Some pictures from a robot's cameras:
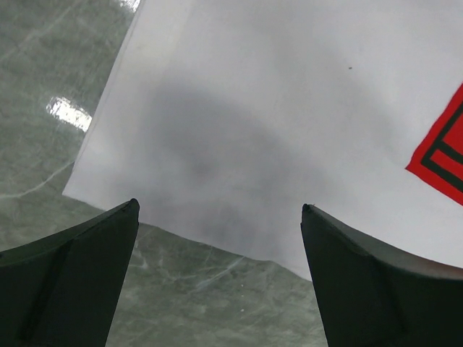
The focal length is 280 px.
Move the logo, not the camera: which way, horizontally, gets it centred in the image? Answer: left
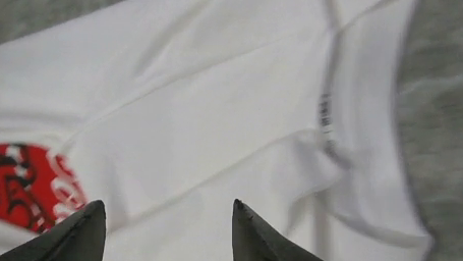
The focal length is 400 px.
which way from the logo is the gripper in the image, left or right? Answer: right
